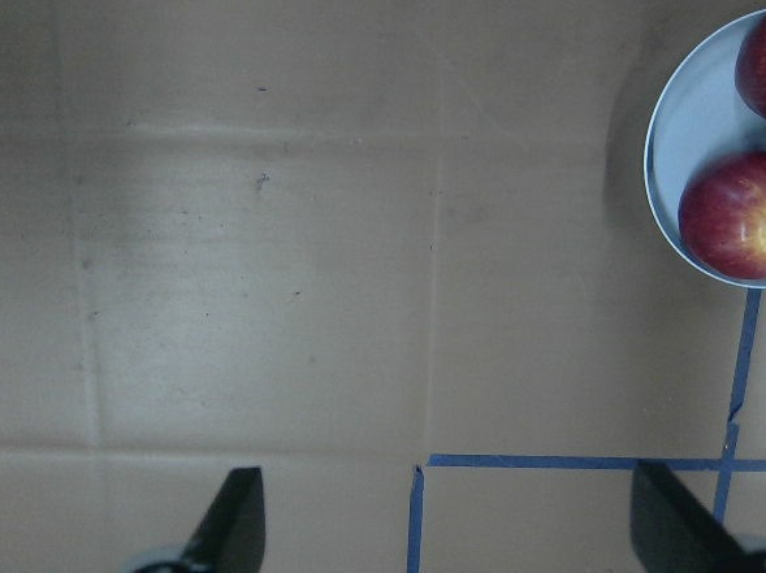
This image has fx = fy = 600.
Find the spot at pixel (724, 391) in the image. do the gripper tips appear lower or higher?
lower
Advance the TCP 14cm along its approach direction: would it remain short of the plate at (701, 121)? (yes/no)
yes
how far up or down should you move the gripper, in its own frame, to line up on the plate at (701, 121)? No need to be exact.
13cm up
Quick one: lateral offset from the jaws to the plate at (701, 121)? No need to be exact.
19cm right
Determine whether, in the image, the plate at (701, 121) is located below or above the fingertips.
above
